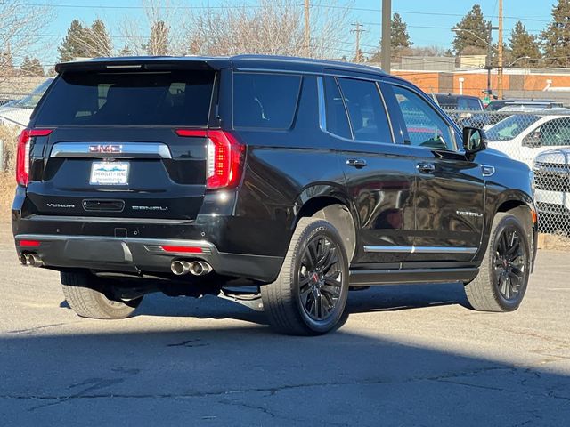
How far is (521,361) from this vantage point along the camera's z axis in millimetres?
7445

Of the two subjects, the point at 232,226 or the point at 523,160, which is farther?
the point at 523,160

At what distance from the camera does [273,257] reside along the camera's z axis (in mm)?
7578

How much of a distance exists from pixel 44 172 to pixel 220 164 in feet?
4.45

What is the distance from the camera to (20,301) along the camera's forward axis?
9.66 metres

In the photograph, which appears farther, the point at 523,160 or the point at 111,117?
the point at 523,160

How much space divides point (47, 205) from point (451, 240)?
3465mm

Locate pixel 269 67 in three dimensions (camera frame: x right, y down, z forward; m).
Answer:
(-0.11, -1.07, 7.98)

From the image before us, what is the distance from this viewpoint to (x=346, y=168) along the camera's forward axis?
8.17 m

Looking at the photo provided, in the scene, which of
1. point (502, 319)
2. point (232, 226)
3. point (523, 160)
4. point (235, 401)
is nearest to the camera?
point (235, 401)

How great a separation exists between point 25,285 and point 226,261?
160 inches

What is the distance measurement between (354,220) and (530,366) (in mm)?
1810

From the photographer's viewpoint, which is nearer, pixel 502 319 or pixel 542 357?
pixel 542 357

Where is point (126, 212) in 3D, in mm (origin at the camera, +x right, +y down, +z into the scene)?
(-1074, -9, 7410)

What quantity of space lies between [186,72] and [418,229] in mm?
2454

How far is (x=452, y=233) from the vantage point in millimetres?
9281

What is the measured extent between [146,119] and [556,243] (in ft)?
32.7

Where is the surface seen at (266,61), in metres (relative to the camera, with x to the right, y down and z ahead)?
(-0.13, -1.11, 8.00)

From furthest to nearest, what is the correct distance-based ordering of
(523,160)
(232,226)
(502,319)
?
(523,160) → (502,319) → (232,226)

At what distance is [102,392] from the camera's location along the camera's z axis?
6141 mm

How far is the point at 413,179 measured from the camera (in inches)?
348

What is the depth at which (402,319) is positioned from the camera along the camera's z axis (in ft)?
30.0

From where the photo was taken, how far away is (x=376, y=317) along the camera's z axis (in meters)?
9.30
